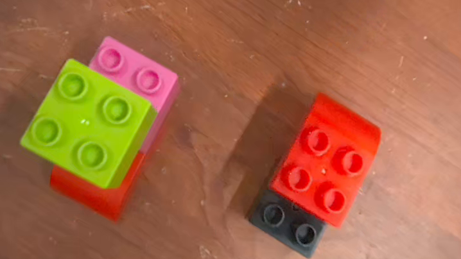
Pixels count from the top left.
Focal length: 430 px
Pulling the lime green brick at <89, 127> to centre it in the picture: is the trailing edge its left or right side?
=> Left
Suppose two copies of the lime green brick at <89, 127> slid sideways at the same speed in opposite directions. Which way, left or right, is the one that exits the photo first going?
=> Left
